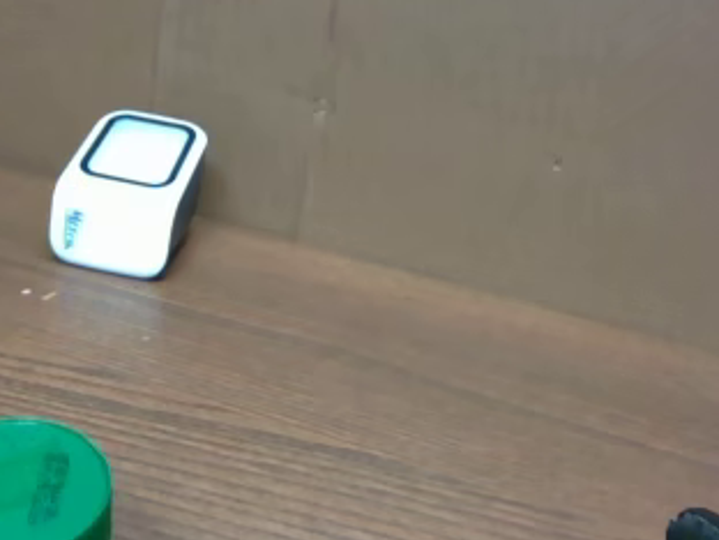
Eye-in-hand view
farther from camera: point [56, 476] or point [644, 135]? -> Point [644, 135].
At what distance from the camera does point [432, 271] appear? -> Approximately 643mm.
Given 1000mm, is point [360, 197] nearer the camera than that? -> Yes.
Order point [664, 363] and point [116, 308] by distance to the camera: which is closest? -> Point [116, 308].
